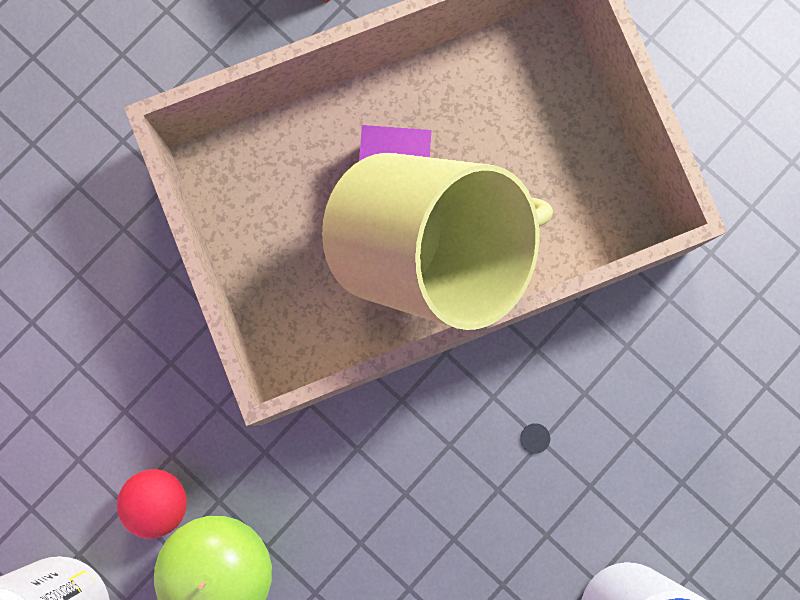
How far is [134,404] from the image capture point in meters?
0.64

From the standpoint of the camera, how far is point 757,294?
0.66m

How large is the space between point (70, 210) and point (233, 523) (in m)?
0.23

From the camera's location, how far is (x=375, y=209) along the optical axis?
53.5cm

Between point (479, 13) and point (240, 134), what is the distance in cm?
17.4

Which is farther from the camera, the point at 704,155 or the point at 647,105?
the point at 704,155

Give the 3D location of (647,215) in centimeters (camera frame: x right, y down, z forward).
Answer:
(16.3, -5.6, 65.9)

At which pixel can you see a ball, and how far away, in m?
(151,504), 0.595 m

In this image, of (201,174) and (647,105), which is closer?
(647,105)

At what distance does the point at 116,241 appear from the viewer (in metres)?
0.65

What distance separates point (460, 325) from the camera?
534 mm

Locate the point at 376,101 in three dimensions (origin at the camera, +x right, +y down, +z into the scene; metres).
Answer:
(-0.016, -0.132, 0.665)

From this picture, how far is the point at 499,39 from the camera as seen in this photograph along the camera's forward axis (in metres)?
0.67

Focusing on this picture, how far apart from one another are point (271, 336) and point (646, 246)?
25.1cm

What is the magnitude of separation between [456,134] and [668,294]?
17.4 cm

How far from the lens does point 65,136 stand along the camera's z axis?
66.2cm

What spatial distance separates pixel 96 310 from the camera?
649 millimetres
